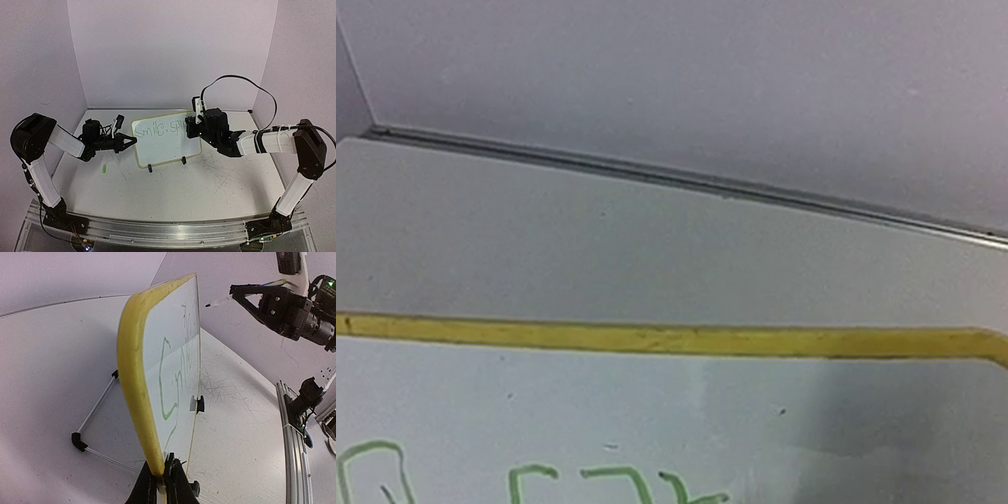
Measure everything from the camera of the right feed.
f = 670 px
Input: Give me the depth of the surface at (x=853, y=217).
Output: around 50.5 centimeters
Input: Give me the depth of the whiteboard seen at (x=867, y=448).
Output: around 14.5 centimeters
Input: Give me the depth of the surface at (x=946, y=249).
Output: around 44.7 centimeters
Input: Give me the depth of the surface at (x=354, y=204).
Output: around 61.1 centimeters
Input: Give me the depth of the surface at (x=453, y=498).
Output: around 17.0 centimeters
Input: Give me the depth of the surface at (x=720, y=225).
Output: around 50.5 centimeters
